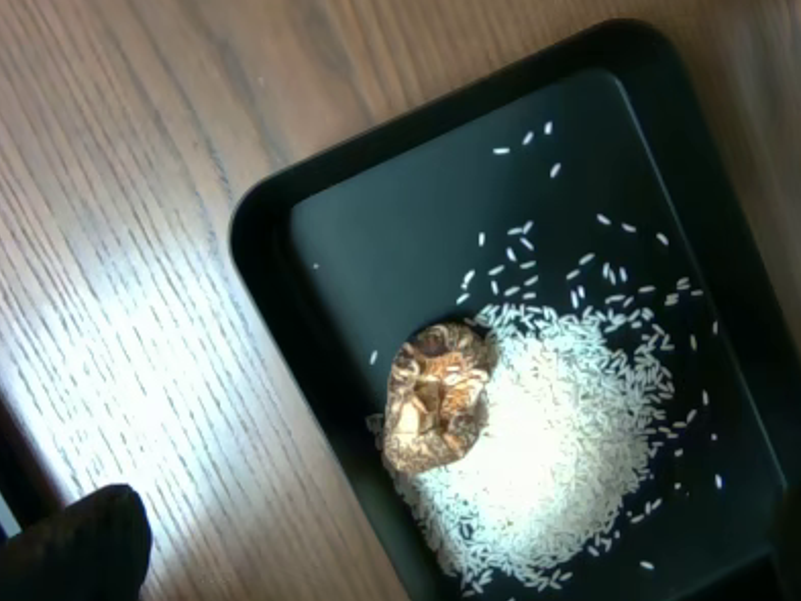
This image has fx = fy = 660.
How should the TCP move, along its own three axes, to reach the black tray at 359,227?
Left: 4.3 cm, down: 3.2 cm and forward: 19.5 cm.
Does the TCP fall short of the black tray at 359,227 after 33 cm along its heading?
Nope.
